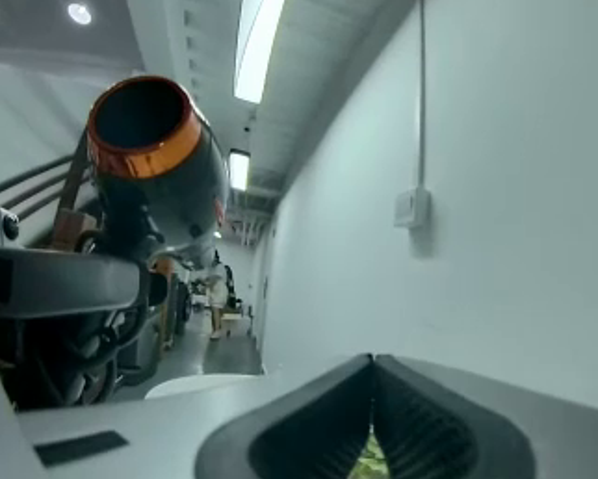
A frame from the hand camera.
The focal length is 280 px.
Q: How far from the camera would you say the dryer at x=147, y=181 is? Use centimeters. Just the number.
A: 13.5
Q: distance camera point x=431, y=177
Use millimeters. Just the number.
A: 596
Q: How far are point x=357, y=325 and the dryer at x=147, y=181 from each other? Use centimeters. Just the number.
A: 87.6
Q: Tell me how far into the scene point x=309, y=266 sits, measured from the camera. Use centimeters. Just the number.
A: 171.6
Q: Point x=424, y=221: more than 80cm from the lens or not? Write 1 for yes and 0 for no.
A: 0
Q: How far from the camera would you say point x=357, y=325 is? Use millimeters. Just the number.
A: 909
